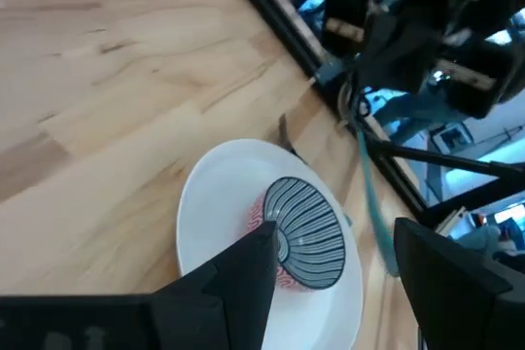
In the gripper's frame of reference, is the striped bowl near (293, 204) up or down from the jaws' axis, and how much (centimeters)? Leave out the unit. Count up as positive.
-9.7

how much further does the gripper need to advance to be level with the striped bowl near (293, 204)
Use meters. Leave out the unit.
0.237

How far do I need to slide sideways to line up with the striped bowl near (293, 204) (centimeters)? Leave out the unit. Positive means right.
-2.6

